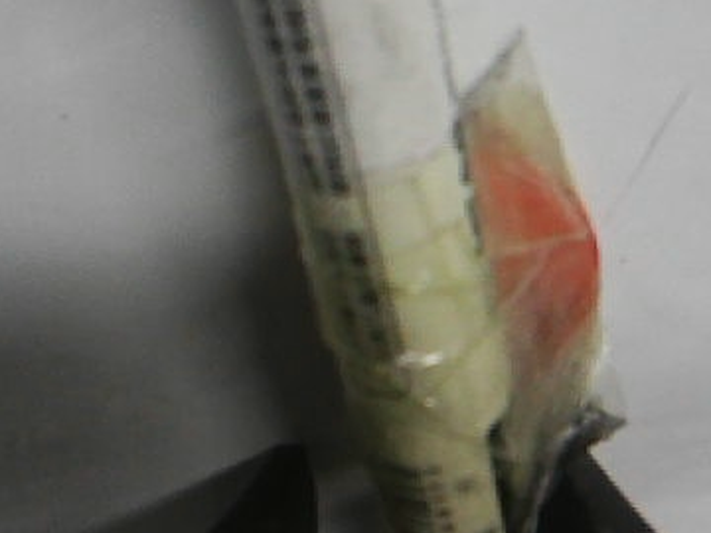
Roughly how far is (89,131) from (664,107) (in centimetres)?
5.9

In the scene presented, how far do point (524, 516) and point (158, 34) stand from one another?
5.9 centimetres

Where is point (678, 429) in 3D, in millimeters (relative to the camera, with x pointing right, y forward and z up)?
(42, 124, -21)

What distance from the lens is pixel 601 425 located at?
105mm

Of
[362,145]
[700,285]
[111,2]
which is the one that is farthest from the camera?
[700,285]

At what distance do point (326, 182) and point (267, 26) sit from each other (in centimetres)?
1.2

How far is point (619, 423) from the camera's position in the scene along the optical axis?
0.401 ft

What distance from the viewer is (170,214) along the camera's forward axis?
10.4 centimetres

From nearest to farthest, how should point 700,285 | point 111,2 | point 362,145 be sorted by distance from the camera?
point 362,145
point 111,2
point 700,285

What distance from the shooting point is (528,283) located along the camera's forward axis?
0.295 feet

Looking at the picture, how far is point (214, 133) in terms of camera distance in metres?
0.10

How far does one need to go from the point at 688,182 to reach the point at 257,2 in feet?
0.19

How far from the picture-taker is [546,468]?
0.326 ft

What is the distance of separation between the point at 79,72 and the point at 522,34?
43 mm

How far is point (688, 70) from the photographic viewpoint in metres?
0.10

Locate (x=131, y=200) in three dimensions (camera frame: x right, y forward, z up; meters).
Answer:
(-0.023, 0.103, 0.007)

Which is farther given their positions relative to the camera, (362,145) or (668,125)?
(668,125)

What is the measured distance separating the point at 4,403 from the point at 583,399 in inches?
2.53

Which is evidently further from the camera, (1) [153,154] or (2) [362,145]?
(1) [153,154]

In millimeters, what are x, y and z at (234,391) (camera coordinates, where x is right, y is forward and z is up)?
(-14, 115, -15)

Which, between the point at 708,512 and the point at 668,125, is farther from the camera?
the point at 708,512

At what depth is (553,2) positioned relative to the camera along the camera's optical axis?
95 millimetres

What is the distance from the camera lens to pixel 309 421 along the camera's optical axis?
0.387 ft
